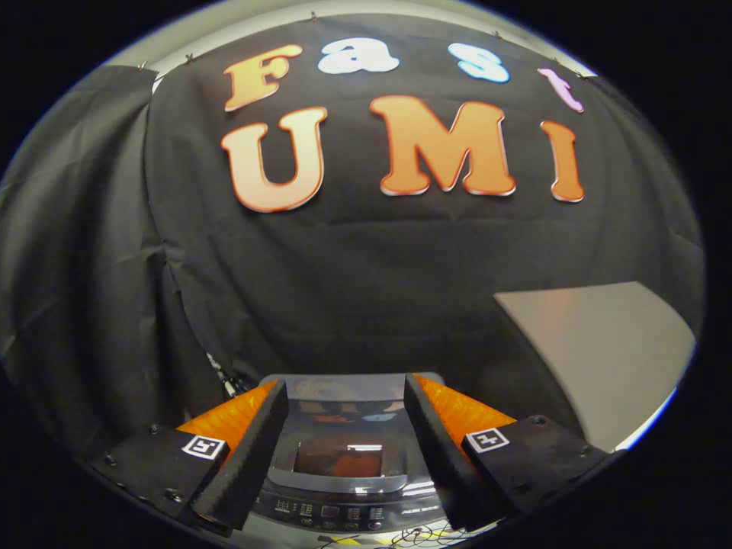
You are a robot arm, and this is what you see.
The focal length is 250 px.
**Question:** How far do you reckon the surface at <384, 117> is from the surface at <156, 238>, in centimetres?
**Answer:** Around 81.8 centimetres.

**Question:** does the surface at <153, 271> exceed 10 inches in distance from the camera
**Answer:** Yes.

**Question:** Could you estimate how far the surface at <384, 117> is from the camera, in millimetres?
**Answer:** Around 503 millimetres.

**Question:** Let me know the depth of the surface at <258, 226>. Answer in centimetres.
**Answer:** Around 65.4 centimetres.

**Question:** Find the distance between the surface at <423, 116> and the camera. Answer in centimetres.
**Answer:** Around 49.2 centimetres.

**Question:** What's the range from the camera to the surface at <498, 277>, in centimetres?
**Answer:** Around 65.6 centimetres.

